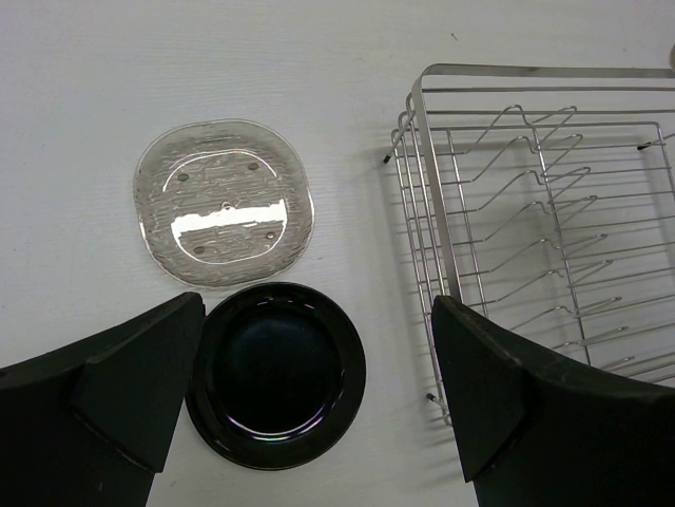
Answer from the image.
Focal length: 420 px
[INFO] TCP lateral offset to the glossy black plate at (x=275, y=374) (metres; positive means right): -0.040
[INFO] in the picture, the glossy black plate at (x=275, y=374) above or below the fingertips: below
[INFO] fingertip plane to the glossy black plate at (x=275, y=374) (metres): 0.062
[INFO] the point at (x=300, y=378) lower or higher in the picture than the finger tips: lower
